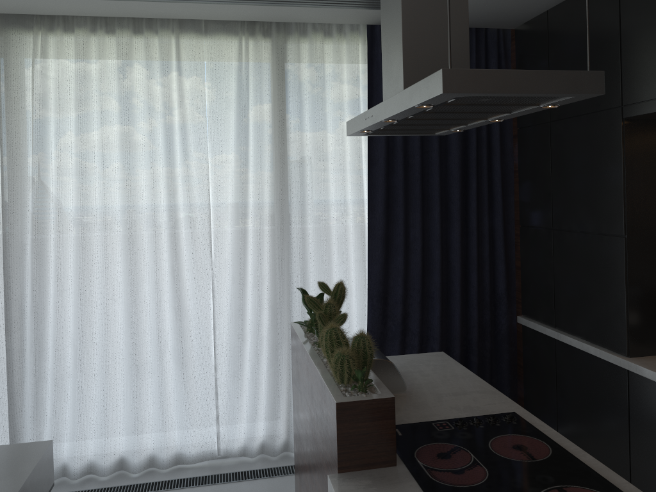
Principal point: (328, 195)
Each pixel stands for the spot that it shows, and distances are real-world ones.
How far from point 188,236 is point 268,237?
469mm

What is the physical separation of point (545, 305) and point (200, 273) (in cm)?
200

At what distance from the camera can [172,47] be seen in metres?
3.24

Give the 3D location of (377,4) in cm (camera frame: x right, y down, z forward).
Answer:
(26, -101, 301)

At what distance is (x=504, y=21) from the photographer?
3.38m

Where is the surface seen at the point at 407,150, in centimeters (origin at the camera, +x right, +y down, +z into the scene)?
(48, -27, 346)

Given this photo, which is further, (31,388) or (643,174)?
(31,388)

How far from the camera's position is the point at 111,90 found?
126 inches

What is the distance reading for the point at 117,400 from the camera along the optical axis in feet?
10.5

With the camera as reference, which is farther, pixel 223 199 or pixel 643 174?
pixel 223 199

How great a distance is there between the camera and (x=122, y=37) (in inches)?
124

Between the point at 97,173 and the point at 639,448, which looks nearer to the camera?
the point at 639,448

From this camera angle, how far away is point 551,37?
3129 millimetres

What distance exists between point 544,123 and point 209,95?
1927mm

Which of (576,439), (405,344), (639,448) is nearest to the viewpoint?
(639,448)

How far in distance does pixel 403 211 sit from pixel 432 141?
470 mm

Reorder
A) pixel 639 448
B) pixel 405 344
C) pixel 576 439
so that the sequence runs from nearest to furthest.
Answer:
pixel 639 448 < pixel 576 439 < pixel 405 344

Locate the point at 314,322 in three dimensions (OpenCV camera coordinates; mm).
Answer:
(-56, 543, 2419)

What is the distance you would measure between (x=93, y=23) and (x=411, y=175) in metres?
2.03

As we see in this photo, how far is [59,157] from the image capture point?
311 centimetres

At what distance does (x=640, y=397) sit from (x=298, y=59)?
2473 millimetres

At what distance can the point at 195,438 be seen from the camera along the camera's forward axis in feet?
10.7

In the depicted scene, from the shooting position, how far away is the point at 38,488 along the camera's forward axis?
2.29m
